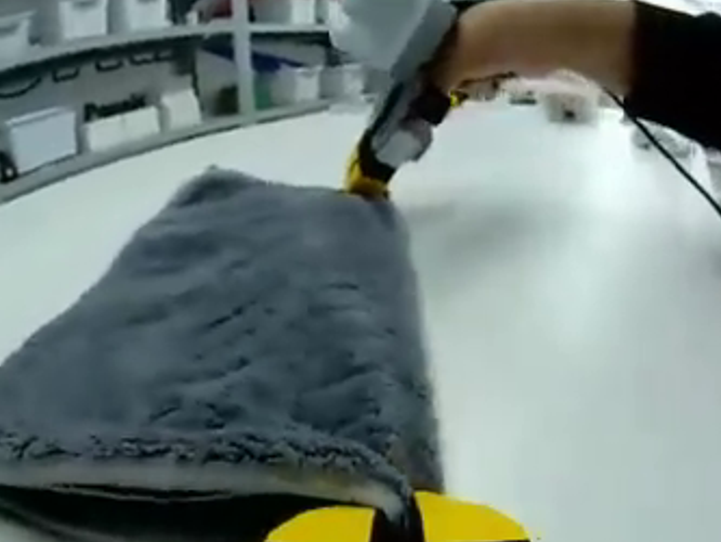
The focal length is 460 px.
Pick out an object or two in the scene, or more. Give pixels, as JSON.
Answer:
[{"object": "shelving", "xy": [122, 48]}]

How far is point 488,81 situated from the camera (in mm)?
314

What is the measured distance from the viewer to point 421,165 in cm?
55.3

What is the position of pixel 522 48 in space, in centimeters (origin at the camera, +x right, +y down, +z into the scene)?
(10.7, -15.2, 27.1)

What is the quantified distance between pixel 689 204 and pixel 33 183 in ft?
7.884

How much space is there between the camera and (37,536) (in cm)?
11.1

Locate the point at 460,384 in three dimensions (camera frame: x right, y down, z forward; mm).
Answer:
(40, 46, 179)

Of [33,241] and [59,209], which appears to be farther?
[59,209]

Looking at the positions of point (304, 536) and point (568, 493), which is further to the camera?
point (568, 493)

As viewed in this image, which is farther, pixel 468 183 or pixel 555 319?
pixel 468 183

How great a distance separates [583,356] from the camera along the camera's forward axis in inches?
7.32

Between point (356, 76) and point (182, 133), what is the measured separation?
1.810m

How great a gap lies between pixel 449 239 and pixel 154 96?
3.203 meters

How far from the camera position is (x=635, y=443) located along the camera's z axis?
135 millimetres

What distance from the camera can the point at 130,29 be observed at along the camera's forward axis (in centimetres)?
195.5

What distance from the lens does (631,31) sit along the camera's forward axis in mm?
246

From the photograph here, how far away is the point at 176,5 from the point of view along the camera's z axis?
9.098 feet

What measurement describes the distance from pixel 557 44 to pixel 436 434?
26.6 centimetres
